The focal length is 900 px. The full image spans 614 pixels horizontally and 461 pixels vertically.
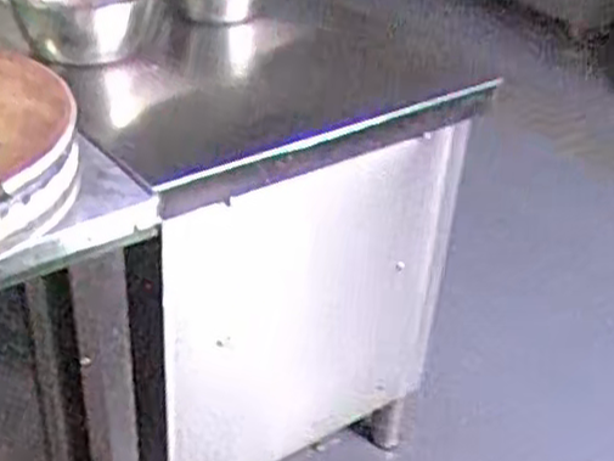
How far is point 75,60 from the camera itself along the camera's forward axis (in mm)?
1214

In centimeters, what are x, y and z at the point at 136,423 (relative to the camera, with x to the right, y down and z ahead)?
(-21.4, 24.4, 112.7)

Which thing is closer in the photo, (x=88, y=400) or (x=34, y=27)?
(x=88, y=400)

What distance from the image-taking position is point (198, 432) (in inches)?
52.12

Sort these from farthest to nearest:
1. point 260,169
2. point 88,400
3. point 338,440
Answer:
point 338,440 > point 260,169 > point 88,400

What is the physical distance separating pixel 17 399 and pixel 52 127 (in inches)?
14.45

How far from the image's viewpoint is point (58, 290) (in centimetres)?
102.0

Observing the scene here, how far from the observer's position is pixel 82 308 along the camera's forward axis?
1015 mm

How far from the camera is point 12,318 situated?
105.4 centimetres

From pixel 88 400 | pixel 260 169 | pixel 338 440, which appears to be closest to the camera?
pixel 88 400

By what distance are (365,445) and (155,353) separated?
33.45 inches

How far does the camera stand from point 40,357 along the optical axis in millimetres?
1067

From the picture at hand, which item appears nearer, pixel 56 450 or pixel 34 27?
pixel 56 450

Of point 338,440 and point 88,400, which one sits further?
point 338,440

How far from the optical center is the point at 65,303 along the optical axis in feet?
3.347

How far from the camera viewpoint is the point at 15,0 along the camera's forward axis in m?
1.268

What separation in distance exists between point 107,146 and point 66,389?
30.2 cm

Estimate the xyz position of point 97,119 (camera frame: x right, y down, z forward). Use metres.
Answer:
(-0.270, -0.143, 1.157)

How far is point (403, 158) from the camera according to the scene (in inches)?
49.43

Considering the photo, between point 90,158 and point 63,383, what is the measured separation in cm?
27.6

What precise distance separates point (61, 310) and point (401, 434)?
974 millimetres

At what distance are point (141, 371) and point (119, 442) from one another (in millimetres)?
123

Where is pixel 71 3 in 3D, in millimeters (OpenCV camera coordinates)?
(-322, -311, 1220)
